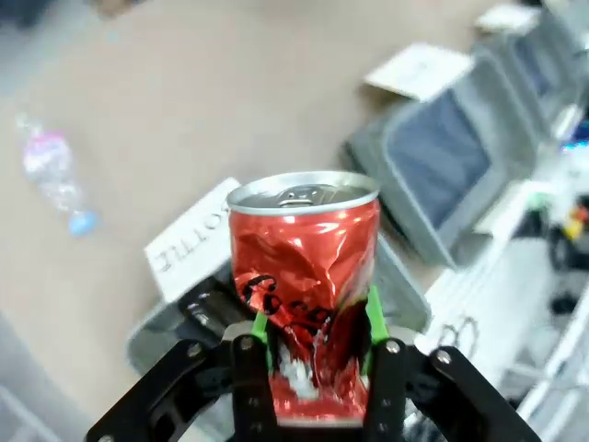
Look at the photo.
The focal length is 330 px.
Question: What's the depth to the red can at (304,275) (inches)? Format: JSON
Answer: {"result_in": 4.1}

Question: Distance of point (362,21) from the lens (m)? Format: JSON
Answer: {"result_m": 0.452}

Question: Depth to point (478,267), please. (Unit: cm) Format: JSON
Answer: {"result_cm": 68.1}

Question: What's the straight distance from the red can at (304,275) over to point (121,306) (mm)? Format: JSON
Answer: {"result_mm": 343}

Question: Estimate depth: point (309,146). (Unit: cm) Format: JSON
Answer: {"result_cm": 42.8}

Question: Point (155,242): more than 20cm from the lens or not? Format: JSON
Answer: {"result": true}

